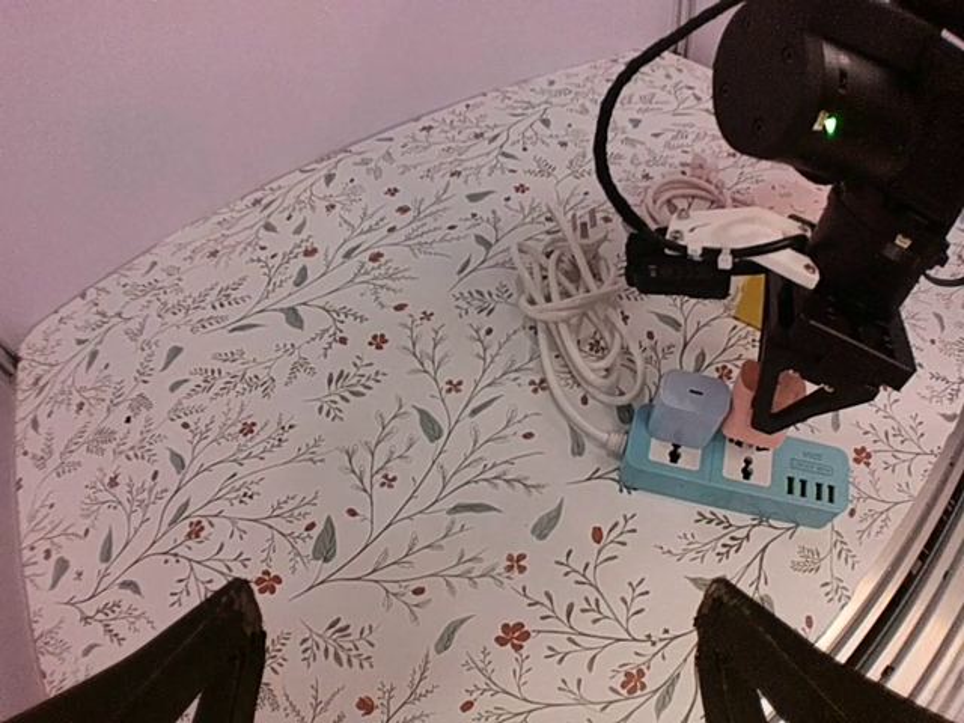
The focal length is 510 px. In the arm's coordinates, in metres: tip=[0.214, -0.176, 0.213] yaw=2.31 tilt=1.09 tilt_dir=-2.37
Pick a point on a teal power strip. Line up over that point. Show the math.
Teal power strip: pixel (794, 482)
Where the gripper would land: (503, 666)
Offset right in the image: about 0.189 m
Offset up in the image: about 0.089 m
Image right, in the arm's axes = (cos(yaw), sin(yaw)) = (cos(2.31), sin(2.31)) = (-0.674, 0.739)
Image up, in the arm's axes = (-sin(yaw), cos(yaw)) = (-0.739, -0.674)
Move = offset right * image right + offset up * image up = 0.189 * (-0.674, 0.739) + 0.089 * (-0.739, -0.674) = (-0.193, 0.080) m
New position = tip + move = (0.214, -0.176) + (-0.193, 0.080) = (0.021, -0.096) m
Distance to move = sqrt((-0.193)^2 + 0.080^2) = 0.209 m
Lined up to begin with (within 0.02 m)? 0.209 >= 0.02, so no
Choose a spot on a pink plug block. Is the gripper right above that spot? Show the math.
Pink plug block: pixel (734, 425)
Where the gripper would land: (503, 666)
Offset right in the image: about 0.143 m
Offset up in the image: about 0.121 m
Image right, in the arm's axes = (cos(yaw), sin(yaw)) = (cos(2.31), sin(2.31)) = (-0.674, 0.739)
Image up, in the arm's axes = (-sin(yaw), cos(yaw)) = (-0.739, -0.674)
Move = offset right * image right + offset up * image up = 0.143 * (-0.674, 0.739) + 0.121 * (-0.739, -0.674) = (-0.186, 0.024) m
New position = tip + move = (0.214, -0.176) + (-0.186, 0.024) = (0.028, -0.152) m
Distance to move = sqrt((-0.186)^2 + 0.024^2) = 0.188 m
Lined up (within 0.02 m)? 0.188 >= 0.02, so no
